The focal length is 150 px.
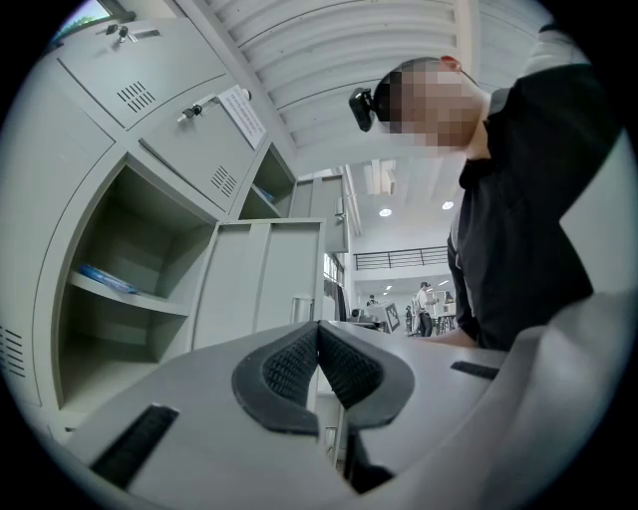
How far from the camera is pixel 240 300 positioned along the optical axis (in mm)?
255

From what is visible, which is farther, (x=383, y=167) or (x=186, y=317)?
(x=383, y=167)

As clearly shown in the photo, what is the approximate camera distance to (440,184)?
3.539 m

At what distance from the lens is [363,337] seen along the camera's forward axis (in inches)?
3.11

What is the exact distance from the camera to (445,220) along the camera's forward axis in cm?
445.7

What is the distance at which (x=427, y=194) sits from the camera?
13.053 ft

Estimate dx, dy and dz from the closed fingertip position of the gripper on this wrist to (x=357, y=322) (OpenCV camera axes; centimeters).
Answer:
(7.4, 9.1, 18.4)

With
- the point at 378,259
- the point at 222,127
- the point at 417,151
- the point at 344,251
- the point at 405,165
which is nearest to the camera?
the point at 222,127

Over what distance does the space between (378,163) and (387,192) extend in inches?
41.98

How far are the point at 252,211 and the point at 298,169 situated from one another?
116.6 cm

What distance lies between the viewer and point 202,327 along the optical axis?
24.2cm

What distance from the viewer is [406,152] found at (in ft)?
3.895

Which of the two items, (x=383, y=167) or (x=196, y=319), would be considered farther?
(x=383, y=167)

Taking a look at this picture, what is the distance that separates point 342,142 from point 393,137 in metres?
0.499

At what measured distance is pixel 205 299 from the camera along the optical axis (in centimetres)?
26.5

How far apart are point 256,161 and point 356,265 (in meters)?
5.217

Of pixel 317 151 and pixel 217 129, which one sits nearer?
pixel 217 129

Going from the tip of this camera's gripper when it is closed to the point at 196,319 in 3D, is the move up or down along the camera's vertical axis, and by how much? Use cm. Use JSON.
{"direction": "down", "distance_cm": 8.3}

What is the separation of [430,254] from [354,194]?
3.304m

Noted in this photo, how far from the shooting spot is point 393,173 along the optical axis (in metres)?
3.623

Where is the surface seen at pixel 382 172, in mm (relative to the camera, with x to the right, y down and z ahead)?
(1752, -2207, 3659)

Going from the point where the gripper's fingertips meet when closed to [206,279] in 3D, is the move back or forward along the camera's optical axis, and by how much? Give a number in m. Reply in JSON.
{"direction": "forward", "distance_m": 0.172}

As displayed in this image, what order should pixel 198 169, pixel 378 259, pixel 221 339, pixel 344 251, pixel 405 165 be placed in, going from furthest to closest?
1. pixel 378 259
2. pixel 405 165
3. pixel 344 251
4. pixel 198 169
5. pixel 221 339

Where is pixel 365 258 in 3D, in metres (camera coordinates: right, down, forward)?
(1.704, 0.191, 5.307)

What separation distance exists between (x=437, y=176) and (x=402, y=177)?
1049 mm

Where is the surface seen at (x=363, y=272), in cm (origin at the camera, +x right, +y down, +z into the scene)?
(158.9, 67.9, 515.8)

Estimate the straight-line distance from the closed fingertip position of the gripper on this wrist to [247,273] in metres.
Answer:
0.218
